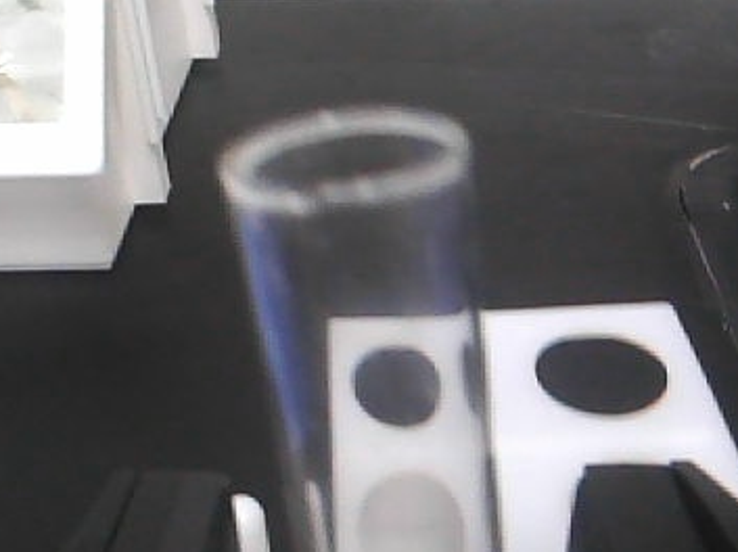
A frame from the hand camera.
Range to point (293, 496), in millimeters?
291 mm
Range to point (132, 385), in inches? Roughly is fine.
13 in
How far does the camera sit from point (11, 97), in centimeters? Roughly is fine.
43 cm
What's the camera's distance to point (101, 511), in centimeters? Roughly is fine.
10 cm
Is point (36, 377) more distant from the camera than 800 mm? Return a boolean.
false
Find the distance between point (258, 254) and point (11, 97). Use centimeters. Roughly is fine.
37 cm
